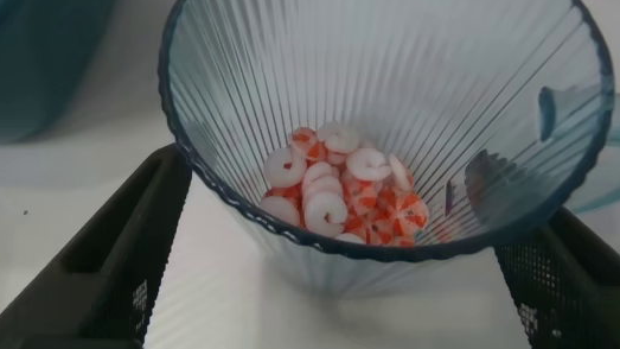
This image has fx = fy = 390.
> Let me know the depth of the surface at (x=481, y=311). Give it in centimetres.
Roughly 16.1 centimetres from the viewpoint.
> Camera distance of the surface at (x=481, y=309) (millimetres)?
Somewhere near 161 millimetres.
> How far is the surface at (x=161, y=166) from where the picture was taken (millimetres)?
Estimated at 100 millimetres.
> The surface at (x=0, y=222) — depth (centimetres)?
About 16.9 centimetres.
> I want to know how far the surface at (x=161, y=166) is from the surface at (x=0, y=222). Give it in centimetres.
Around 12.6 centimetres, point to point.
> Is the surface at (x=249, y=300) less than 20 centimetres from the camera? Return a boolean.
True
